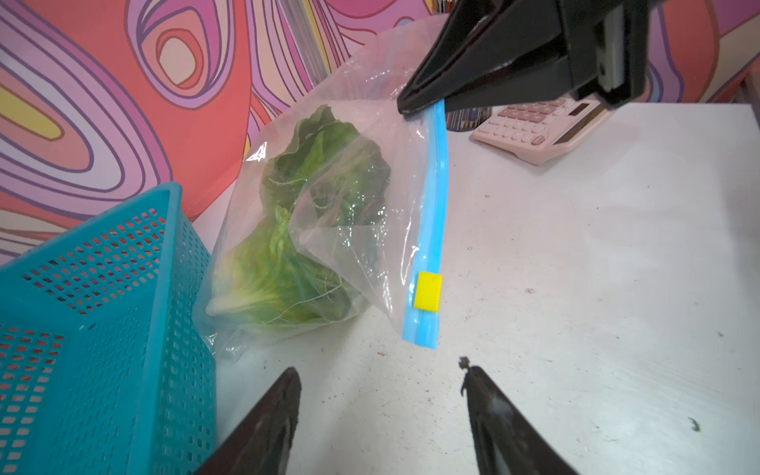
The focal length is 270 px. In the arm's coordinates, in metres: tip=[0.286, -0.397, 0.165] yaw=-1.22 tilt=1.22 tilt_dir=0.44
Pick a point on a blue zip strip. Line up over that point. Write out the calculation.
Blue zip strip: at (420, 322)
Where the gripper would land: (428, 443)
Gap right in the image ≈ 0.016 m (measured parallel to the ground, though from here the point appears left of the landing spot)
Gap up in the image ≈ 0.018 m
Image right, in the arm's axes = (cos(yaw), sin(yaw)) = (cos(-1.22), sin(-1.22)) = (0.344, -0.939)
Image up, in the arm's axes = (-sin(yaw), cos(yaw)) = (0.939, 0.344)
Move = gap right × image right + gap up × image up = 0.016 × (0.344, -0.939) + 0.018 × (0.939, 0.344) = (0.022, -0.009) m
Target = tip + move = (0.286, -0.397) + (0.022, -0.009) = (0.308, -0.406) m
Distance to move = √(0.022² + (-0.009)²) = 0.024 m
Lined up to begin with (within 0.02 m)? 0.024 ≥ 0.02, so no
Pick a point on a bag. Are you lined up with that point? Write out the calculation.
Bag: at (278, 289)
Where the gripper would land: (428, 443)
Gap right in the image ≈ -0.097 m
Gap up in the image ≈ 0.083 m
Image right, in the arm's axes = (cos(yaw), sin(yaw)) = (cos(-1.22), sin(-1.22)) = (0.344, -0.939)
Image up, in the arm's axes = (-sin(yaw), cos(yaw)) = (0.939, 0.344)
Move = gap right × image right + gap up × image up = -0.097 × (0.344, -0.939) + 0.083 × (0.939, 0.344) = (0.045, 0.120) m
Target = tip + move = (0.286, -0.397) + (0.045, 0.120) = (0.331, -0.277) m
Distance to move = √(0.045² + 0.120²) = 0.128 m
Lined up (within 0.02 m)? 0.128 ≥ 0.02, so no
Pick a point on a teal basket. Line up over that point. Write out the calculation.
Teal basket: at (109, 393)
Where the gripper would land: (428, 443)
Gap right in the image ≈ -0.352 m
Gap up in the image ≈ 0.052 m
Image right, in the arm's axes = (cos(yaw), sin(yaw)) = (cos(-1.22), sin(-1.22)) = (0.344, -0.939)
Image up, in the arm's axes = (-sin(yaw), cos(yaw)) = (0.939, 0.344)
Move = gap right × image right + gap up × image up = -0.352 × (0.344, -0.939) + 0.052 × (0.939, 0.344) = (-0.072, 0.348) m
Target = tip + move = (0.286, -0.397) + (-0.072, 0.348) = (0.214, -0.049) m
Distance to move = √((-0.072)² + 0.348²) = 0.355 m
Lined up to begin with (within 0.02 m)? 0.355 ≥ 0.02, so no
